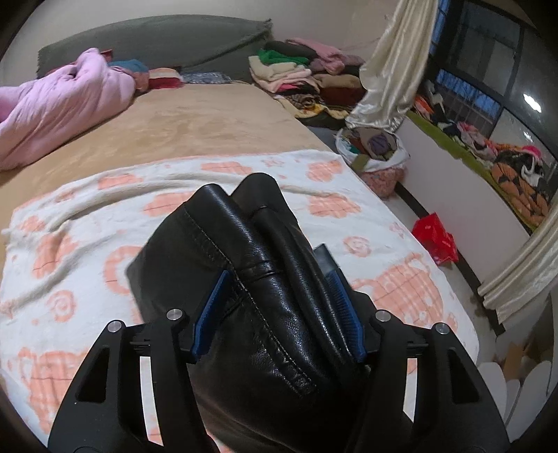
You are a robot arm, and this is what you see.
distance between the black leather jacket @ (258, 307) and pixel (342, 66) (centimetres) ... 176
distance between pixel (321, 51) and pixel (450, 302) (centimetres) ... 167
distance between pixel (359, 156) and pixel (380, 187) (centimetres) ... 28
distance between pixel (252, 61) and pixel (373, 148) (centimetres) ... 119
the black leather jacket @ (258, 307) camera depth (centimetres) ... 9
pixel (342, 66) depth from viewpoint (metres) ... 1.27
